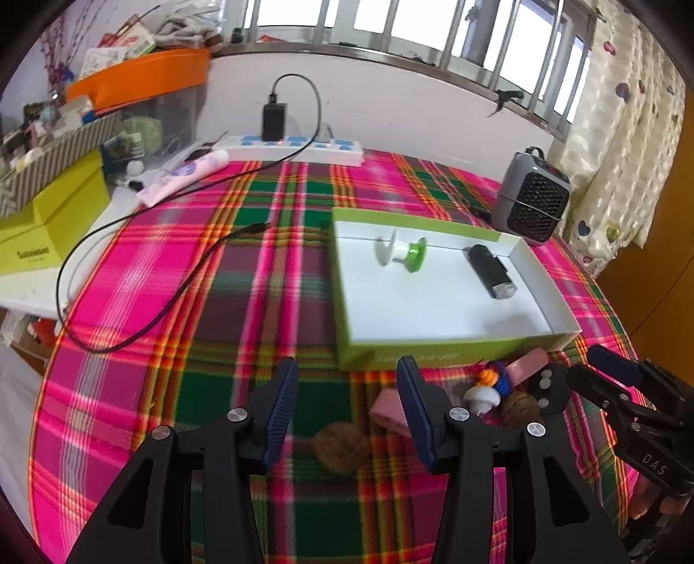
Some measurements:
Input: The grey heater located at (531, 202) to point (513, 345), how far?
(A) 0.241m
(B) 0.366m
Output: (A)
Input: The power strip located at (295, 148) to the white mushroom-like toy located at (482, 397), how far?
(A) 0.408m
(B) 0.281m
(C) 0.194m
(D) 0.593m
Output: (A)
Input: Point (487, 172) to point (254, 208), how far?
(A) 0.612m
(B) 0.938m
(C) 0.399m
Output: (A)
Input: Point (269, 82) to point (231, 441), how far?
(A) 0.601m
(B) 1.755m
(C) 1.027m
(D) 2.997m
Output: (A)
Input: Point (460, 293) to point (411, 226), how far?
(A) 0.215m
(B) 0.083m
(C) 0.052m
(D) 0.134m
Output: (B)
Input: Need depth of the white mushroom-like toy located at (482, 397) from the camera.
(A) 0.149m
(B) 0.250m
Output: (A)
